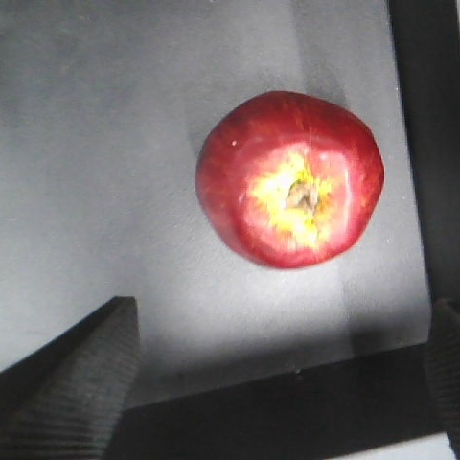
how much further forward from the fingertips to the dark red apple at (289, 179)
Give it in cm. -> 5.9
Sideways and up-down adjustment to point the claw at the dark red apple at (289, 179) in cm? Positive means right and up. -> +0.1, +2.2
